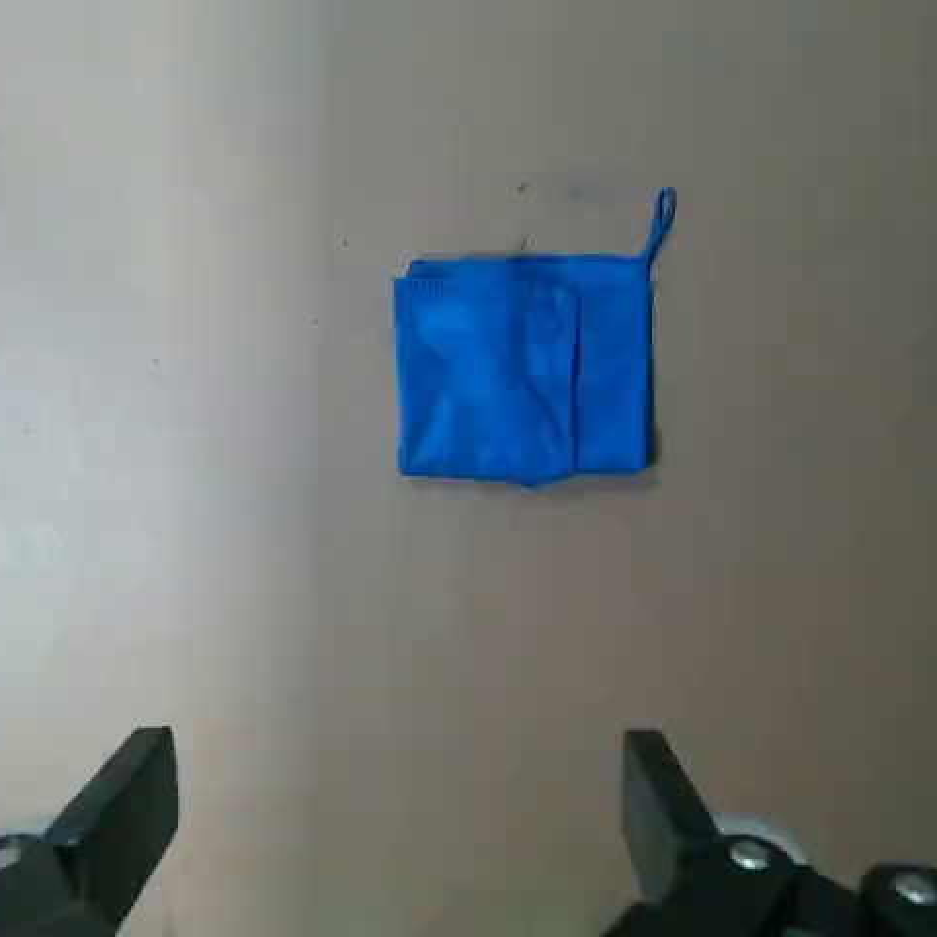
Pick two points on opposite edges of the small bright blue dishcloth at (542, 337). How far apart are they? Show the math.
True span: about 16.9 cm
Edges: (397, 337), (651, 337)
Span in pixels = 651 - 397 = 254 px
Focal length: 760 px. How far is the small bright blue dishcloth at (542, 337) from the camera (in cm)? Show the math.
Depth = focal length * true span / span in pixels = 760 * 16.9 / 254 = 50.6 cm
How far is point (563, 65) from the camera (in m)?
0.475
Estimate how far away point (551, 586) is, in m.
0.543
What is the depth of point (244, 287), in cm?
51.2
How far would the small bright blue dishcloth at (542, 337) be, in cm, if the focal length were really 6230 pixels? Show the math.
Depth = focal length * true span / span in pixels = 6230 * 16.9 / 254 = 414.5 cm
